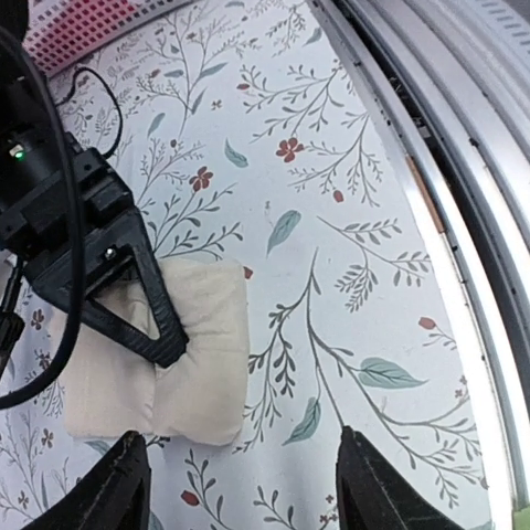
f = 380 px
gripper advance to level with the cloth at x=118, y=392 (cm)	9.6
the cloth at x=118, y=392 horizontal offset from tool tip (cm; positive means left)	+7.7
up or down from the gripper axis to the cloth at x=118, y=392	down
